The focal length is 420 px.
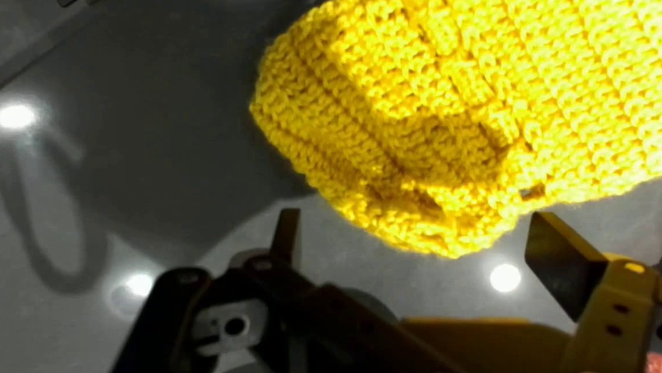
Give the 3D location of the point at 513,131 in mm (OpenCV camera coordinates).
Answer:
(88, -26, 202)

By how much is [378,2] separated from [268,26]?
0.189ft

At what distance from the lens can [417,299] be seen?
0.844ft

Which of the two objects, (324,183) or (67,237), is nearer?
(324,183)

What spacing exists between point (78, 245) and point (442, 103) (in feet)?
0.72

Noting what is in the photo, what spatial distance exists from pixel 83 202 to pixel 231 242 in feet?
0.28

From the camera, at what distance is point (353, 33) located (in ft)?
0.62

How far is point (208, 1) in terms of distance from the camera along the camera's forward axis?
8.14 inches

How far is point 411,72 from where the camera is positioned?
19.7cm

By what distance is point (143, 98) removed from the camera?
8.73 inches

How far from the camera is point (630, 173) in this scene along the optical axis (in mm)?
202

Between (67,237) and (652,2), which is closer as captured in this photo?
(652,2)

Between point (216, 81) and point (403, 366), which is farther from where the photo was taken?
point (216, 81)

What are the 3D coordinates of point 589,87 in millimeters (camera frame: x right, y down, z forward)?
(121, -46, 195)

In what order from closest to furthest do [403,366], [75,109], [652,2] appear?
[403,366]
[652,2]
[75,109]

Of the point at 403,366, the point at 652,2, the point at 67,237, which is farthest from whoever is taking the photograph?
the point at 67,237

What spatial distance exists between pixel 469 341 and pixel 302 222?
0.16 metres

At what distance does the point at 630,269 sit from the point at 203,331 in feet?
0.37

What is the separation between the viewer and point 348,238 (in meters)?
0.24

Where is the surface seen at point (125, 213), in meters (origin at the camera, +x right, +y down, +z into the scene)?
(-0.117, 0.015, 0.242)

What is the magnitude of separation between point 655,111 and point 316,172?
0.16m

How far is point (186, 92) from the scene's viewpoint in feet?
0.72

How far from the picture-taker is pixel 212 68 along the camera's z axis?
8.52 inches
